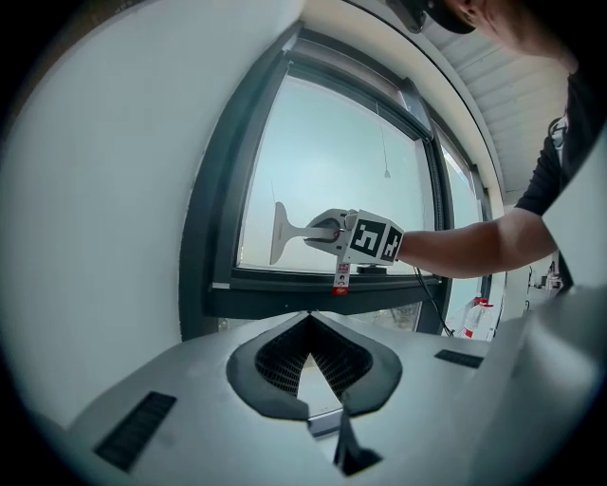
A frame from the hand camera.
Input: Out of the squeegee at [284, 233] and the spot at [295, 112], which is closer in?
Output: The squeegee at [284, 233]
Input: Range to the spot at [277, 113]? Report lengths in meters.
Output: 0.368 m
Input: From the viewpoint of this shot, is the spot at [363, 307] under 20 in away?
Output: Yep
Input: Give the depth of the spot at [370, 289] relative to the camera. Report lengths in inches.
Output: 14.5 in
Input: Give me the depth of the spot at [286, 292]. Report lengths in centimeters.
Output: 29.2 cm
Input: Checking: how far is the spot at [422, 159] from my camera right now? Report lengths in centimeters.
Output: 57.4 cm
